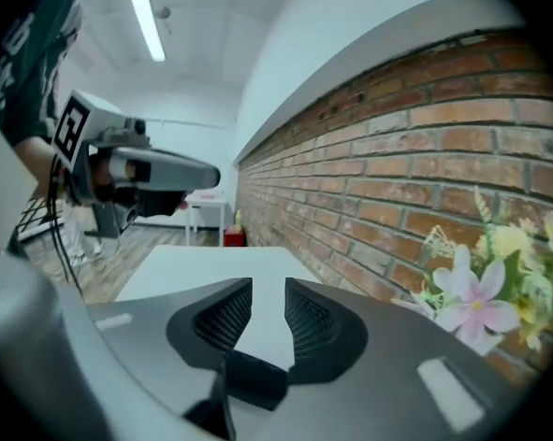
Prompt: between the point at column 204, row 124 and the point at column 338, row 286 which is further from camera
Response: Looks like the point at column 204, row 124.

Prompt: Distance of the point at column 241, row 173 from the lens? Use m.
Response: Maybe 2.12 m.

Prompt: In this picture, how far from the camera is the point at column 313, row 111? Use m.
Response: 0.52 m or so.

Prompt: From the camera, how far is the point at column 246, row 226? Use m.
Response: Roughly 1.57 m from the viewpoint.

Prompt: At what distance from the camera does the point at column 234, row 82 appear? Use m.
Response: 1.99 m, roughly.

Prompt: If I'm looking through this camera, how far away is the point at column 222, row 109? Use m.
Response: It's about 2.21 m away.

